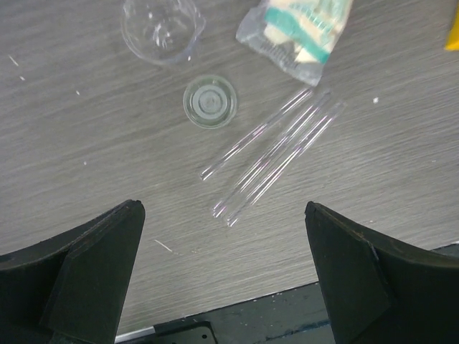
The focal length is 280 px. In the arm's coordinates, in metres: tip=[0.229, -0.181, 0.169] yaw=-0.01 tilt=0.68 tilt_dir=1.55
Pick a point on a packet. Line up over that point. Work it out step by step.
Packet: pixel (297, 32)
Spot straight below the gripper: (223, 162)
Gap right in the picture ≈ 0.067 m
Gap up in the picture ≈ 0.123 m
Picture right, in the arm's axes = (cos(yaw), sin(yaw)) = (cos(-0.01), sin(-0.01)) = (1.000, -0.010)
Picture up, in the arm's axes = (-sin(yaw), cos(yaw)) = (0.010, 1.000)
Move = gap right * picture right + gap up * picture up = 0.067 * (1.000, -0.010) + 0.123 * (0.010, 1.000) = (0.068, 0.122) m
New position = tip + move = (0.229, -0.181) + (0.068, 0.122) = (0.297, -0.059) m
Distance to move = sqrt(0.068^2 + 0.122^2) = 0.140 m
Lined up already (within 0.02 m)? 0.140 >= 0.02, so no
